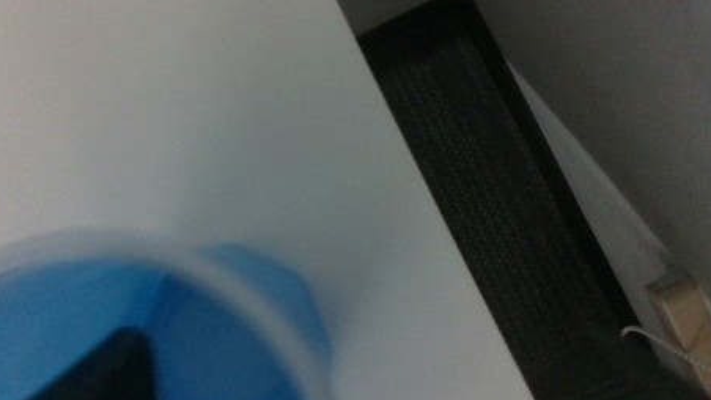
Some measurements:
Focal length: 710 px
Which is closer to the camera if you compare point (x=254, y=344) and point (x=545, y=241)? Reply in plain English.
Point (x=254, y=344) is closer to the camera.
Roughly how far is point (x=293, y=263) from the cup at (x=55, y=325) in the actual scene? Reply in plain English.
It comes to 2.6 inches.
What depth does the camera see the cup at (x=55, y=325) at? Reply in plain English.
The depth is 7.1 inches.
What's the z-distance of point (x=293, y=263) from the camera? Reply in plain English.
6.8 inches, roughly.
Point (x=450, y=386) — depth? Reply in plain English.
Maybe 6.7 inches.
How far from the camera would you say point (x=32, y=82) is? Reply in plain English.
The depth is 7.0 inches.
